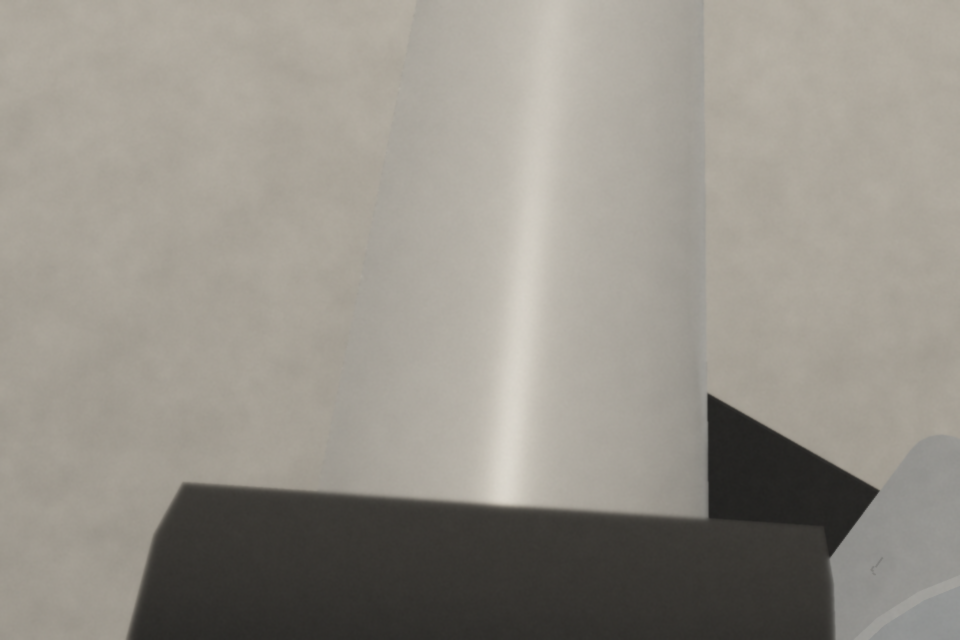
Q: camera to the surface at (951, 587) distance pls
A: 0.646 m
Q: camera to the surface at (91, 117) distance pls
A: 1.811 m
Q: camera to the surface at (616, 419) distance pls
A: 0.286 m
Q: camera to the surface at (12, 95) distance pls
A: 1.821 m
